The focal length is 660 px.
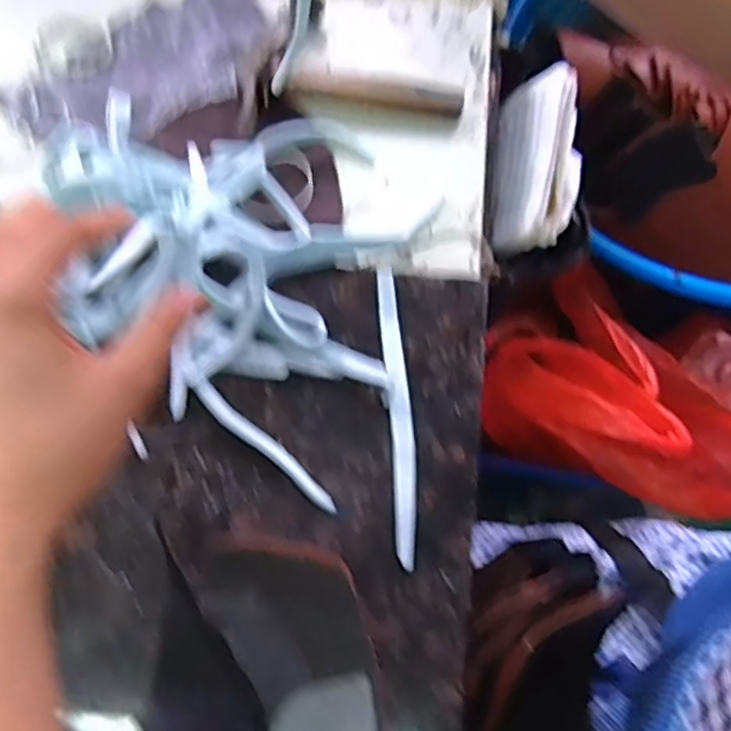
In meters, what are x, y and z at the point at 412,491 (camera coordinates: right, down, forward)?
(0.026, 0.069, 0.362)

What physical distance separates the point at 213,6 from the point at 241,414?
33.5cm

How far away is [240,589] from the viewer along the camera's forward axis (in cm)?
28.7

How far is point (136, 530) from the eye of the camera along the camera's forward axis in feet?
1.188

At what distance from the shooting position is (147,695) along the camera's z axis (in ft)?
1.080

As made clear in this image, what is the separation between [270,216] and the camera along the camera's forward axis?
0.456 m

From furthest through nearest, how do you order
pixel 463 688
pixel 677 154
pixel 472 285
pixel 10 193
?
pixel 677 154, pixel 10 193, pixel 472 285, pixel 463 688

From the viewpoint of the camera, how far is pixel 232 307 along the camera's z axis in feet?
1.301

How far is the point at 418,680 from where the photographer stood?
0.333m

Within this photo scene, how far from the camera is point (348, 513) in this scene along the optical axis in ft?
1.188

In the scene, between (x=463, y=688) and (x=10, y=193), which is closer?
(x=463, y=688)

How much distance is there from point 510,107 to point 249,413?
1.085ft

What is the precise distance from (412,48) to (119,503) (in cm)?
39.4

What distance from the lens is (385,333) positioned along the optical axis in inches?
15.73

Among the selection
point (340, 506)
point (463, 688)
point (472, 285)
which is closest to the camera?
point (463, 688)

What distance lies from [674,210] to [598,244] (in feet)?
0.321

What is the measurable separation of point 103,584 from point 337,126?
0.333 metres

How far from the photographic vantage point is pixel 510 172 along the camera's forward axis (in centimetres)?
50.7

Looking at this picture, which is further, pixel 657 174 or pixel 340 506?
pixel 657 174

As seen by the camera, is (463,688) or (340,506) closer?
(463,688)

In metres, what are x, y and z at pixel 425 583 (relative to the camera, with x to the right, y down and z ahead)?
(0.032, 0.115, 0.350)

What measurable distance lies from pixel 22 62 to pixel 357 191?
0.273 meters

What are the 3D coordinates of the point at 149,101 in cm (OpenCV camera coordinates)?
(-15.8, -19.4, 48.5)
